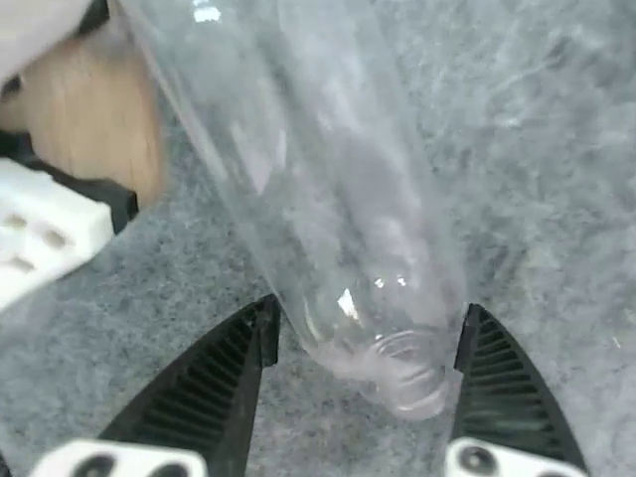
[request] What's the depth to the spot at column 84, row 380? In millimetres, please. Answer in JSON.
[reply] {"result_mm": 135}
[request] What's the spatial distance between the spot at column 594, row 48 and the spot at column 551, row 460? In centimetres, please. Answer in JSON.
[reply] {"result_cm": 10}
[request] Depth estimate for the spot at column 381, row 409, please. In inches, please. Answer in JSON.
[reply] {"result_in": 6}
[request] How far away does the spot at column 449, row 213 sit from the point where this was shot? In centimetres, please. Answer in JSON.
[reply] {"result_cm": 13}
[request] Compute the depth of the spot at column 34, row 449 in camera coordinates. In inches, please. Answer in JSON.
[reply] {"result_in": 6}
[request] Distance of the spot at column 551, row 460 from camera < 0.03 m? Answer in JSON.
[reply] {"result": false}
